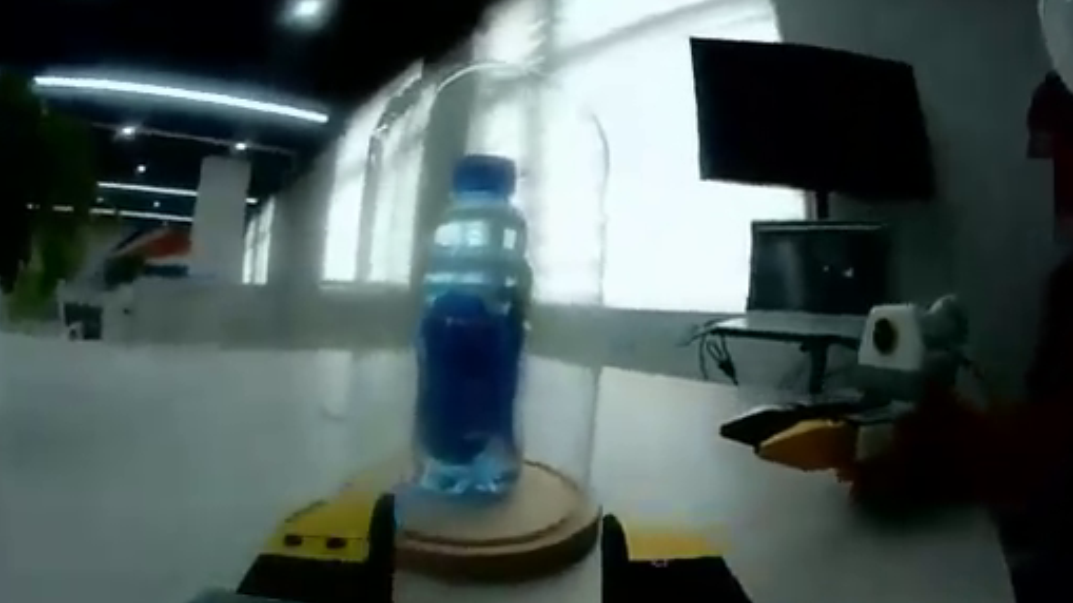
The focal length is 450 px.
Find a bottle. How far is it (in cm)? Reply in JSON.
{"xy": [477, 273], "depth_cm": 25.3}
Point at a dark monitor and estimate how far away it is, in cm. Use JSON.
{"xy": [810, 266], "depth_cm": 87.7}
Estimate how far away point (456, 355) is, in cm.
25.3
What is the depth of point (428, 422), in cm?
26.3
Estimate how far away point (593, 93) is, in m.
1.78
